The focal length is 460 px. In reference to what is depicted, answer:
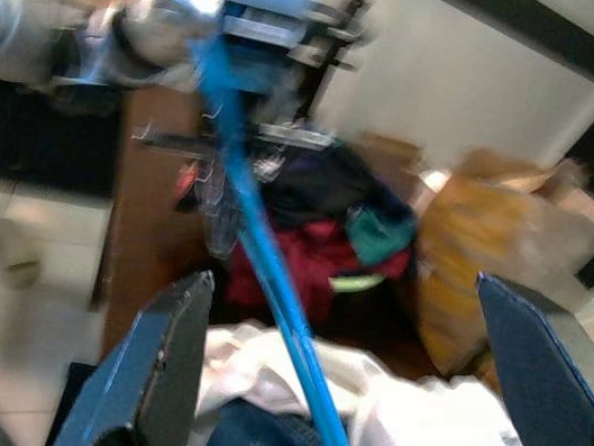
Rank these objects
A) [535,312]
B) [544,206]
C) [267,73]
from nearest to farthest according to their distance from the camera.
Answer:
[535,312] → [267,73] → [544,206]

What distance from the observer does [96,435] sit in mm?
65

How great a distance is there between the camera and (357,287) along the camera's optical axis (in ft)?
1.778

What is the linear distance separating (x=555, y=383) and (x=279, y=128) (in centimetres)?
25.1

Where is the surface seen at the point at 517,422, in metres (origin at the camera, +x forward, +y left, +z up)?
(0.091, -0.045, -0.041)

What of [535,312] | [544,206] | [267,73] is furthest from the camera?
[544,206]

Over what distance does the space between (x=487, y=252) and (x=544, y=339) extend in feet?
1.522

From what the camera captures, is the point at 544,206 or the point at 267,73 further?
the point at 544,206

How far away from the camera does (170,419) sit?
7.9 cm

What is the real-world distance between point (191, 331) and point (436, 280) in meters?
0.521

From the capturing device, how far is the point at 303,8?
24.4 centimetres

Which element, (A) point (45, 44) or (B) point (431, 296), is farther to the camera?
(B) point (431, 296)

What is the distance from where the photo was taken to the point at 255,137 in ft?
0.964

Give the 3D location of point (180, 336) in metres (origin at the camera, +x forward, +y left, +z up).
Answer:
(0.087, 0.022, -0.022)

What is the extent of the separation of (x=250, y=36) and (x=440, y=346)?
1.534 feet

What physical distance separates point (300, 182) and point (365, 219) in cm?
10.2

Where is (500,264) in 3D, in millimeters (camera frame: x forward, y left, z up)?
(512, -233, -47)

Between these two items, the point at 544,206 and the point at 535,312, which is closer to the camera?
the point at 535,312

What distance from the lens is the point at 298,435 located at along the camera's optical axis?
0.944 ft

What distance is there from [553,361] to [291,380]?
27.0cm

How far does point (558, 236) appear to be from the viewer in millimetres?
509

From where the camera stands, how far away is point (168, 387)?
0.080 meters

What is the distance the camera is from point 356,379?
34.7cm
